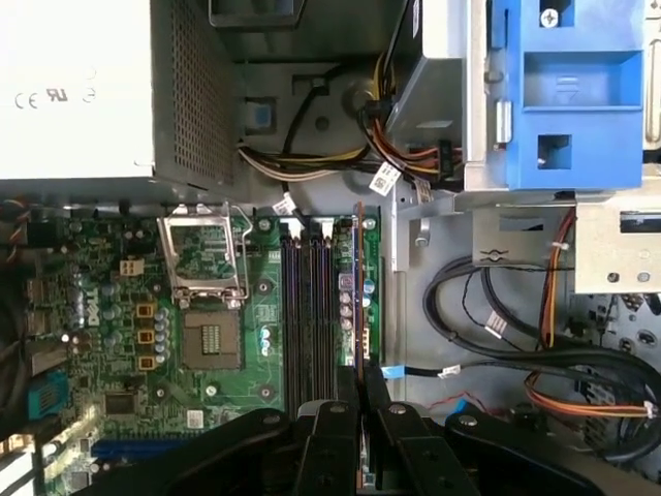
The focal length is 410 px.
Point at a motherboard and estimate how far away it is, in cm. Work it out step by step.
Position in the image: (168, 361)
Opposite edges: (67, 355), (379, 352)
Apparent span = √((379 − 67)² + (355 − 352)²) = 312 px
True span ≈ 22.1 cm
Distance from the camera = focal length × true span / apparent span = 410 × 22.1 / 312 = 29.0 cm
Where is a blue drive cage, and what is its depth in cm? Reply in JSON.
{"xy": [570, 62], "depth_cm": 12.9}
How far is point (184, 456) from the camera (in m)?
0.09
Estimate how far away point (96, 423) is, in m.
0.29
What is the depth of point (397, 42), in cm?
19.4
